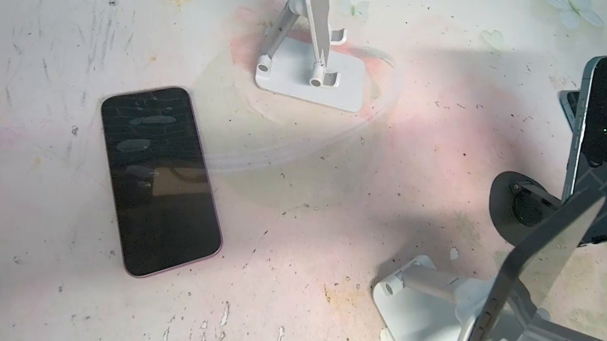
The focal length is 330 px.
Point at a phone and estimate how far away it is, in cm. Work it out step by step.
Pixel: (169, 227)
Opposite edges: (141, 92), (176, 266)
Apparent size = sqrt((176 - 141)^2 + (266 - 92)^2) = 177 px
Physical size ≈ 14.7 cm
Distance from the camera = focal length * physical size / apparent size = 330 * 14.7 / 177 = 27.4 cm
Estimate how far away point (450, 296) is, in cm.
22.4
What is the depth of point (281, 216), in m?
0.297
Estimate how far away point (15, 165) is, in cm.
26.2
